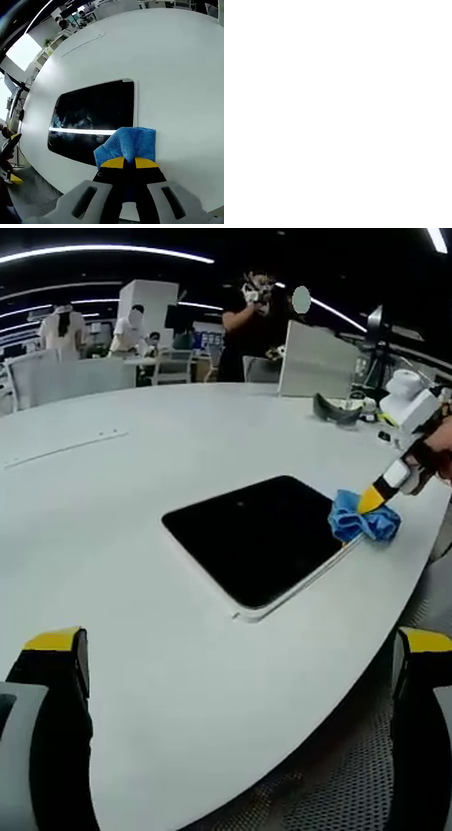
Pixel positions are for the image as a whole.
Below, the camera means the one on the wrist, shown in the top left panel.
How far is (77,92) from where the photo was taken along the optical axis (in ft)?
0.756

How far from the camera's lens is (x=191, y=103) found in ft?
0.393

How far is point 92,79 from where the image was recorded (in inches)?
9.10

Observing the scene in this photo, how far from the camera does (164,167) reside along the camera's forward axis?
0.107 m

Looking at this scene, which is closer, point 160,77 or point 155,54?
point 160,77

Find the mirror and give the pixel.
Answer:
[93,119]

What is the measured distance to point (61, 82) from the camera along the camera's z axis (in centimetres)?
30.3

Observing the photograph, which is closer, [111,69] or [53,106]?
[111,69]

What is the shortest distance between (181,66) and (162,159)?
179 millimetres

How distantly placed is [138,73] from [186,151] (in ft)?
0.543

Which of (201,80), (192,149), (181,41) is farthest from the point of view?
(181,41)

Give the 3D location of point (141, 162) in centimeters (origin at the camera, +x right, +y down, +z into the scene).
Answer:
(2.9, 5.3, 9.0)

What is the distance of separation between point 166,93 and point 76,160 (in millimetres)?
203

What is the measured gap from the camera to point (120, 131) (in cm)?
11.4

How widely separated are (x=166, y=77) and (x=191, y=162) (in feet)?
0.499

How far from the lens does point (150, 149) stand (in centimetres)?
10.9

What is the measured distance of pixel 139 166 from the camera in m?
0.083

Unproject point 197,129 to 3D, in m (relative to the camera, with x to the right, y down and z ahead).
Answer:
(0.127, 0.026, 0.104)

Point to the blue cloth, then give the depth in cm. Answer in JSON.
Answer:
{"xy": [128, 144], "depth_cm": 10.4}
